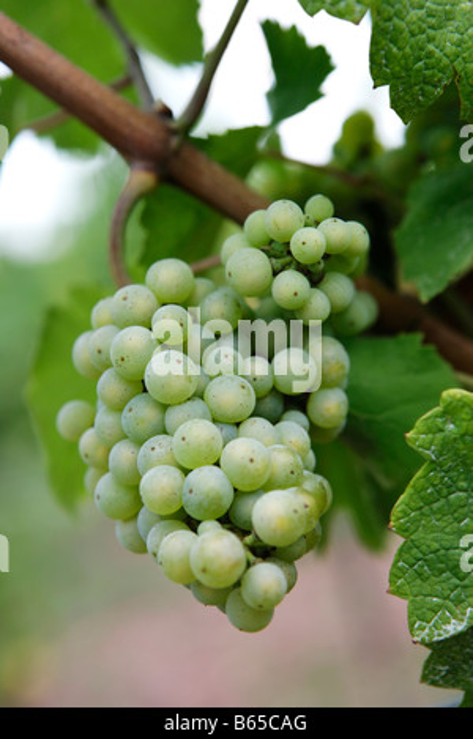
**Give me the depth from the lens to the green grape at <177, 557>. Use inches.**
10.0 in.

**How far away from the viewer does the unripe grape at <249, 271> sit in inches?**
11.3 in.

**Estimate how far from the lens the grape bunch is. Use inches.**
10.7 in.

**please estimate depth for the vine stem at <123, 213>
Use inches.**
13.3 in.

